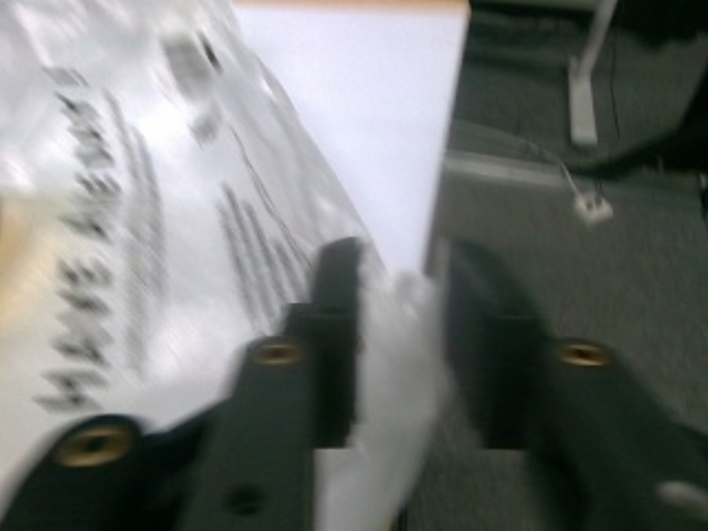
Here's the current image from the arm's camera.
**Find the distance between the spot at pixel (419,91) and the camera.
A) 15.3 centimetres
B) 27.6 centimetres
C) 49.7 centimetres
D) 89.7 centimetres**
B

**Give me the difference in range between the spot at pixel (56,147) and the spot at pixel (184,359), the first being farther.
A) 6.1 centimetres
B) 3.3 centimetres**
A

**Estimate, in the real 3D scene, the distance from the spot at pixel (277,38) to the spot at pixel (419,91).
A) 52.8 centimetres
B) 11.2 centimetres
C) 24.4 centimetres
D) 114.5 centimetres**
B

**Camera-to-spot at pixel (598,268) range?
A) 28.4 centimetres
B) 107.4 centimetres
C) 55.3 centimetres
D) 208.9 centimetres**
B

**When you look at this picture and think about how far things are from the camera, which would you say is nearer, the spot at pixel (363,217) or the spot at pixel (277,38)?
A) the spot at pixel (363,217)
B) the spot at pixel (277,38)**
A

